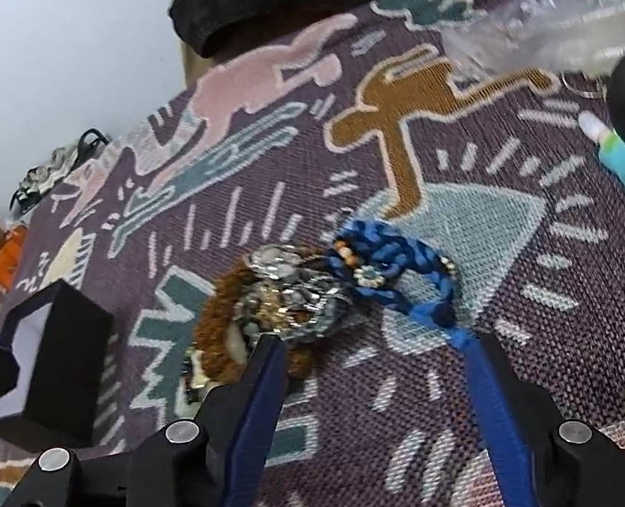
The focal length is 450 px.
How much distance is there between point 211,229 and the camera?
0.350 metres

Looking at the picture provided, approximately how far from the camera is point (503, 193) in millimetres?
228

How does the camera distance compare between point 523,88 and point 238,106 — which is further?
point 238,106

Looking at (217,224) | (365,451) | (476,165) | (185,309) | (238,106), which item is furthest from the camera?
(238,106)

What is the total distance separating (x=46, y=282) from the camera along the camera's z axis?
47.6cm

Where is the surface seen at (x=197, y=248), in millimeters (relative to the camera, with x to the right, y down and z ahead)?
(-90, -3, 344)

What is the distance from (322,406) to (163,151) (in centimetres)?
39.1

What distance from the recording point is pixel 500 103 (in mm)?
271

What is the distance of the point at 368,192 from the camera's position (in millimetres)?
283

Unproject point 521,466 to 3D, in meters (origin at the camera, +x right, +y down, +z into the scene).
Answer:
(0.036, 0.039, 0.068)

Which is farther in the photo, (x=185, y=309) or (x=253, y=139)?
(x=253, y=139)

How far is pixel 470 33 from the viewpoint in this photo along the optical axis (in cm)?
27.4

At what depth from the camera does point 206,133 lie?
0.464m

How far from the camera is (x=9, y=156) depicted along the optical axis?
1898mm

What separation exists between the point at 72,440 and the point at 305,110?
13.01 inches

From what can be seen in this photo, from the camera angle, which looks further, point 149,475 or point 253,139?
point 253,139

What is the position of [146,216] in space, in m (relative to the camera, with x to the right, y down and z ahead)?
(-0.163, -0.035, 0.422)

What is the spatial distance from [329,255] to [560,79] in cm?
19.9

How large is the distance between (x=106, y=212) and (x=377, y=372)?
404 mm

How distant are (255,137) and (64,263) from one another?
0.916 feet

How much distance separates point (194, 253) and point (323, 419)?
183 mm

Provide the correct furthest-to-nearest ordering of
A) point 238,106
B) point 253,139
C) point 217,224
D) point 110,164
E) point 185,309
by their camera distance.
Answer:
1. point 110,164
2. point 238,106
3. point 253,139
4. point 217,224
5. point 185,309

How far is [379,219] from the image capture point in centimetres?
26.5
